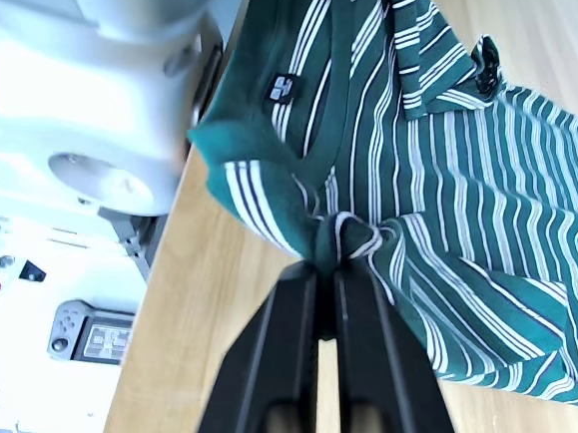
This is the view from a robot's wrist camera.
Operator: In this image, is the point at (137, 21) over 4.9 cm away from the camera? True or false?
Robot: true
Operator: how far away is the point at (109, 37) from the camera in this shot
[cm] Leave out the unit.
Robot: 12.4
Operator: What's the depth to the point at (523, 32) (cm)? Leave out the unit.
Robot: 41.1
